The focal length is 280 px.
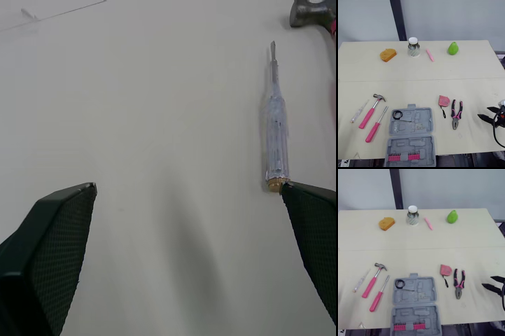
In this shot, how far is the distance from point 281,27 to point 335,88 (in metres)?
0.08

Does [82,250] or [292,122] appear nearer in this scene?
[82,250]

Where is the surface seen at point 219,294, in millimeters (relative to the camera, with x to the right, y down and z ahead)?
(26, 65, 141)

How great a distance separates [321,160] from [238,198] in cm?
6.2

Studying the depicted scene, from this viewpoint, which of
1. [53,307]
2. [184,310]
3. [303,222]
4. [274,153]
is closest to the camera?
[53,307]

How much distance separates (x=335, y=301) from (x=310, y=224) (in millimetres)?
21

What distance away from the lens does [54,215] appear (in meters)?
0.07

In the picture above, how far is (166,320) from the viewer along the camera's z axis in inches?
5.46

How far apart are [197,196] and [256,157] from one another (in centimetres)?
4.8

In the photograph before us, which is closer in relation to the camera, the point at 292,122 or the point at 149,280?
the point at 149,280

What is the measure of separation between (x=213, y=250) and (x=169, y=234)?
0.087 feet

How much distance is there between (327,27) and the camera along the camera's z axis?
0.743 feet

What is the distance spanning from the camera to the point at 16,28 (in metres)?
0.28

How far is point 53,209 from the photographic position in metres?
0.07

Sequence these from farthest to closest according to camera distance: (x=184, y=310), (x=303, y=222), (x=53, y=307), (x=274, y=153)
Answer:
(x=274, y=153) > (x=184, y=310) > (x=303, y=222) > (x=53, y=307)

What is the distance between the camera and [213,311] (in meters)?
0.14

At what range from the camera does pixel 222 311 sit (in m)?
0.14

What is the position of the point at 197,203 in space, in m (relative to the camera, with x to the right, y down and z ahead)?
(0.017, 0.022, 0.168)

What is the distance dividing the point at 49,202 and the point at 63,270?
0.058 ft

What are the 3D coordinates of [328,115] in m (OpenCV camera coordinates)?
(0.112, -0.037, 0.192)

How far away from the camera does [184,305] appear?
0.464 ft

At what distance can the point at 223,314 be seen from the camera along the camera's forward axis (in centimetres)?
13.6

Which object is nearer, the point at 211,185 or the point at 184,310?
the point at 184,310
